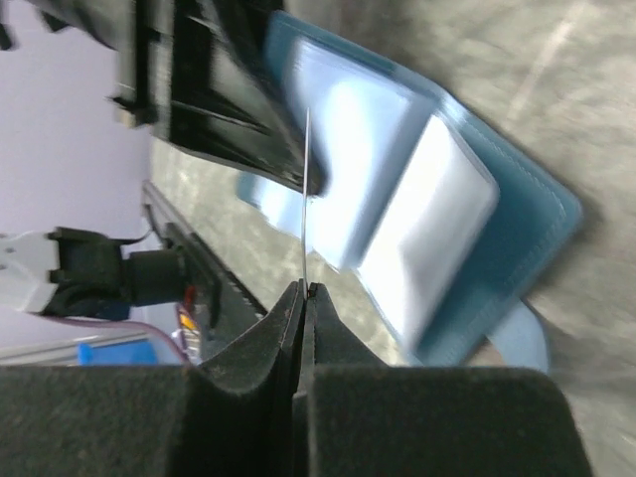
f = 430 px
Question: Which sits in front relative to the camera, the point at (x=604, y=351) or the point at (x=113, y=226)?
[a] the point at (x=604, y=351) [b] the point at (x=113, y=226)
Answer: [a]

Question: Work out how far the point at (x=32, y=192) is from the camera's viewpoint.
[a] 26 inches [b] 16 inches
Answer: [a]

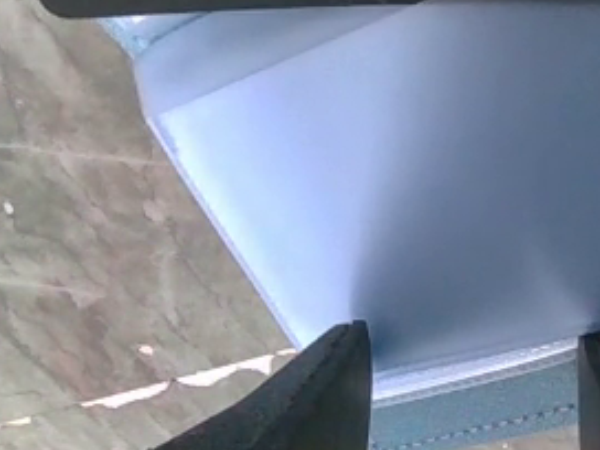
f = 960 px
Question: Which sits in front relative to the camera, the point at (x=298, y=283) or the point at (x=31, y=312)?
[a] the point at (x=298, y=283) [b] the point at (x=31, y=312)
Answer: [a]

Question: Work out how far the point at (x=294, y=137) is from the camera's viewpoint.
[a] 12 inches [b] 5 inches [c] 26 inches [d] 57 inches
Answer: [b]

